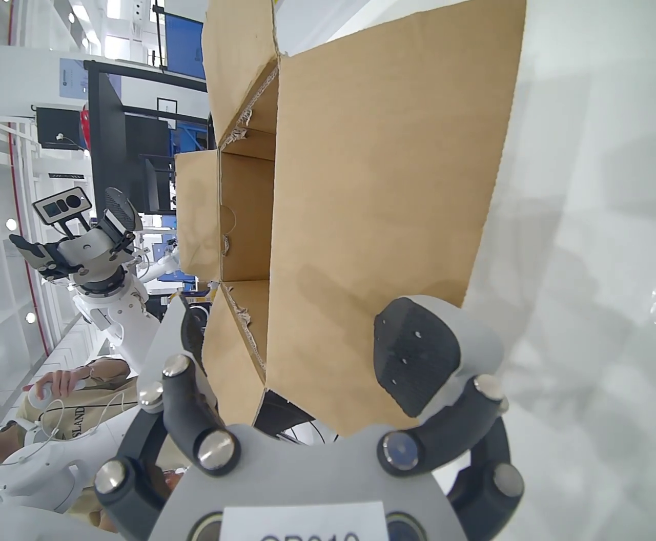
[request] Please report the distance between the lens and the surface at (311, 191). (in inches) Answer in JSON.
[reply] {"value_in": 5.7}
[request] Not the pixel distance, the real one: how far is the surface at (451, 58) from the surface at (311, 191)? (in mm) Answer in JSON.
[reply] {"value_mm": 88}
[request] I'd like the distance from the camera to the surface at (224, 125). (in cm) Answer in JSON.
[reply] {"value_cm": 28.5}
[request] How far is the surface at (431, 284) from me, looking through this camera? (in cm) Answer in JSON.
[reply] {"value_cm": 11.5}
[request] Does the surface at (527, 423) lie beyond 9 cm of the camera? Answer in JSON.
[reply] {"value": true}
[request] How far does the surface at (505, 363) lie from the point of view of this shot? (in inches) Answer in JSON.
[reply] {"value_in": 7.5}
